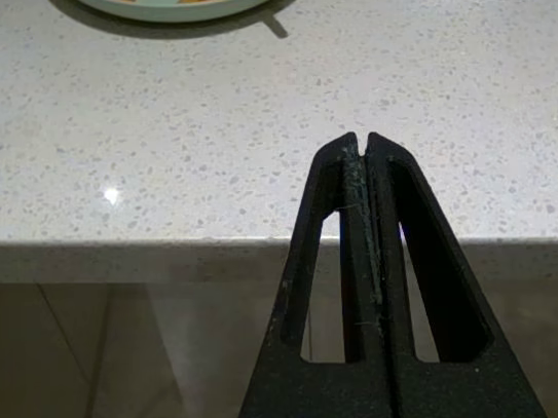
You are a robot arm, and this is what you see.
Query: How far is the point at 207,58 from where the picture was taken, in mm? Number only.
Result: 401
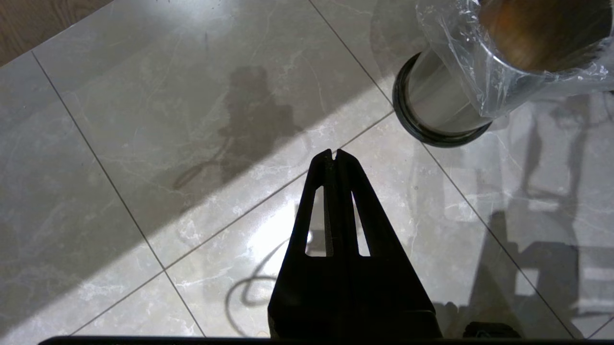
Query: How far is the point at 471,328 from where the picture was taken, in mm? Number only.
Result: 604
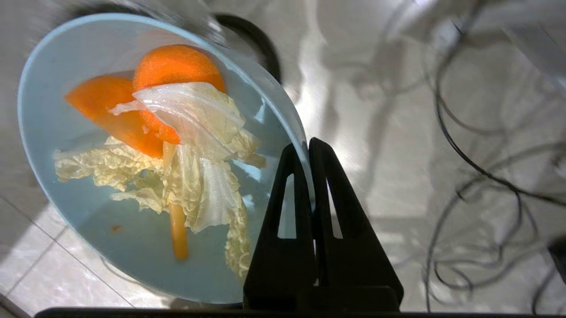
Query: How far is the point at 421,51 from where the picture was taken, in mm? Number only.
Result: 488
